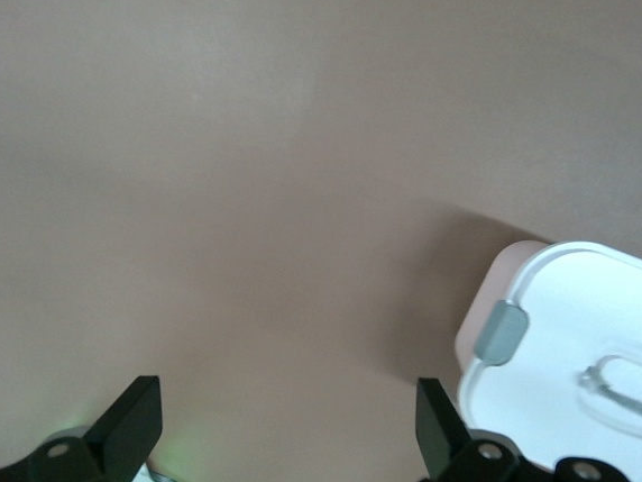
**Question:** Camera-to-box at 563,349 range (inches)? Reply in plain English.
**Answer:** The camera is 17.3 in from the box at 563,349.

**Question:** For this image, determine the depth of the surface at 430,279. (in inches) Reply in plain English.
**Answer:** 23.3 in from the camera.

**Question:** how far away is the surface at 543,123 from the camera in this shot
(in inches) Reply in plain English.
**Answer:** It's roughly 21.4 in from the lens.

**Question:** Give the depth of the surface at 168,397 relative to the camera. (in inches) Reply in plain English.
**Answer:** Looks like 25.7 in.

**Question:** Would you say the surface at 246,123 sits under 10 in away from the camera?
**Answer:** Nope.

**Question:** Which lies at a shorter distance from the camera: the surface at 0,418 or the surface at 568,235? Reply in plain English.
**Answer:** The surface at 568,235.

